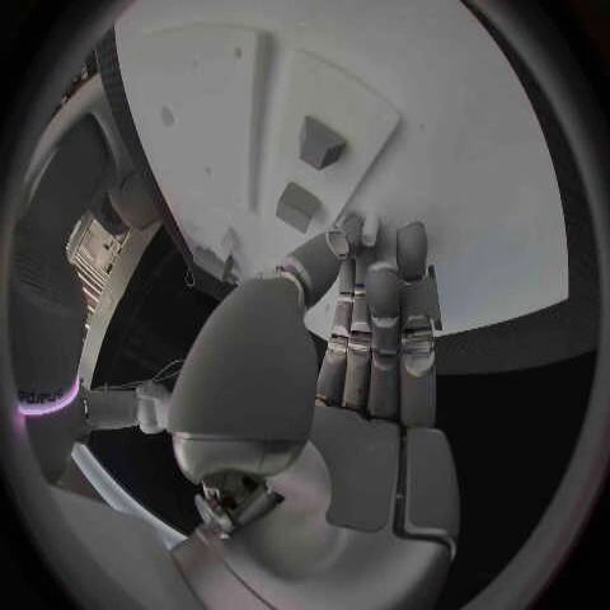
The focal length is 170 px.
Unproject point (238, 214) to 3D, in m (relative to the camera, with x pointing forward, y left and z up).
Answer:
(0.156, 0.070, 0.074)

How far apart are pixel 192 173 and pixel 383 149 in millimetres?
160

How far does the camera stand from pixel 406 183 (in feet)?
0.242

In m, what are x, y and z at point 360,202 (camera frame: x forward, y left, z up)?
(0.097, -0.033, 0.051)

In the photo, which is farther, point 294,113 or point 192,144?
point 192,144

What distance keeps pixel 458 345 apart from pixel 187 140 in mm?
326

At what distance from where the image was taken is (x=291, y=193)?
0.094 metres

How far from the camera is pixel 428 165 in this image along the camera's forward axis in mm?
60

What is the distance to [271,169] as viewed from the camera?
0.335ft

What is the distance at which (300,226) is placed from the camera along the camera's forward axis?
0.328 feet

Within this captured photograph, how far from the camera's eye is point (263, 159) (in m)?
0.099

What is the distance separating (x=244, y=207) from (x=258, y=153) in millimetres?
47

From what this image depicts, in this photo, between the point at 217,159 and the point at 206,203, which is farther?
the point at 206,203

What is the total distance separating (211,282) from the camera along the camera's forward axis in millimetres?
461

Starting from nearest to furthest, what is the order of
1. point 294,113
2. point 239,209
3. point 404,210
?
point 294,113 < point 404,210 < point 239,209

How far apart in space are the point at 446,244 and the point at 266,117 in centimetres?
12.6

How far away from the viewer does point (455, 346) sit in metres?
0.168

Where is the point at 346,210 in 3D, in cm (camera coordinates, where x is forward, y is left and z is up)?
(10.5, -2.6, 5.1)

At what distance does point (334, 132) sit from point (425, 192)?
0.053 m

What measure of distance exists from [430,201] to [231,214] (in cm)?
17.1

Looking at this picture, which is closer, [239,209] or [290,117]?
[290,117]

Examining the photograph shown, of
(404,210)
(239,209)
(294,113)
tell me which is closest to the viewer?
(294,113)

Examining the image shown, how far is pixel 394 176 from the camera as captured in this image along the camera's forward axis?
74 millimetres
